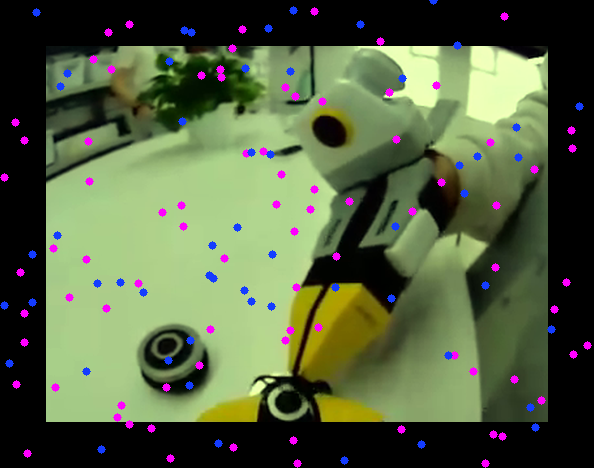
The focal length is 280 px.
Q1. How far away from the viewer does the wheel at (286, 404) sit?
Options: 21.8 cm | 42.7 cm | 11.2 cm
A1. 11.2 cm

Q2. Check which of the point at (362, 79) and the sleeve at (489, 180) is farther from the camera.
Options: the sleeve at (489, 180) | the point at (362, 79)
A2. the sleeve at (489, 180)

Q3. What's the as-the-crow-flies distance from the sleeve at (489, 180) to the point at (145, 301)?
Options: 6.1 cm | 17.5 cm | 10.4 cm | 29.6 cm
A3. 29.6 cm

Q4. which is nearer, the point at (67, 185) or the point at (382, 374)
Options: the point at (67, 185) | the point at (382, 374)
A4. the point at (382, 374)

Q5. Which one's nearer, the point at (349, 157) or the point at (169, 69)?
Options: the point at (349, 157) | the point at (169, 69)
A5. the point at (349, 157)

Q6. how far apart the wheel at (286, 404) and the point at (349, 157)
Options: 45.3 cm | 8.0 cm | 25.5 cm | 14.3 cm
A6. 14.3 cm

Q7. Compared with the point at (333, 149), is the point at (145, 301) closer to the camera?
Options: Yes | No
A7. No

